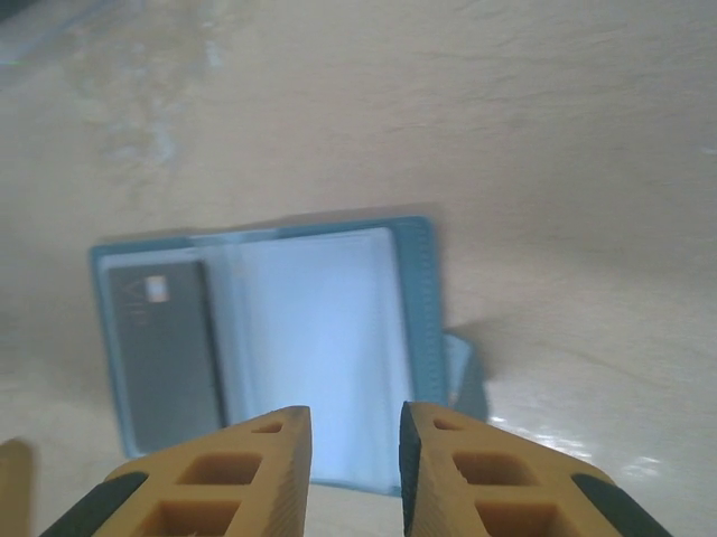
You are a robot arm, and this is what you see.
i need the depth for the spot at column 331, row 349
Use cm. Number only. 16.4
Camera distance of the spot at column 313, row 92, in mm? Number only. 160
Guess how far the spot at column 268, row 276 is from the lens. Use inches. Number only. 6.6
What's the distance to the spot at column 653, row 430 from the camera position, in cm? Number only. 13.7
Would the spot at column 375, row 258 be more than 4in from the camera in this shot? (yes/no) yes
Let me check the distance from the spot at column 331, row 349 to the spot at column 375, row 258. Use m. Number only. 0.039
